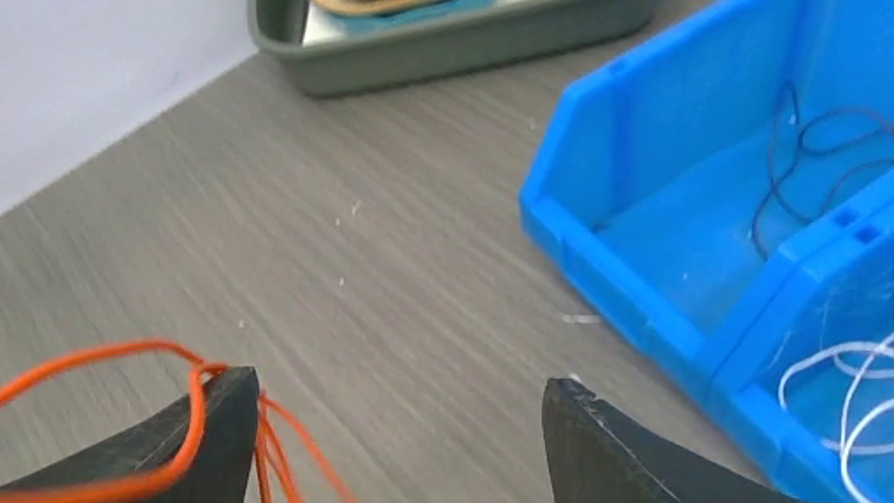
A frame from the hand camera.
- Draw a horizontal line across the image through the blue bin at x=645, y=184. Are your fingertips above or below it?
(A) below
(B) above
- A
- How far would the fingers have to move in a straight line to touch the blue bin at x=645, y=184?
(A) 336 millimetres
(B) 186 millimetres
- A
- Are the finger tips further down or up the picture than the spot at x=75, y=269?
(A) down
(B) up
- A
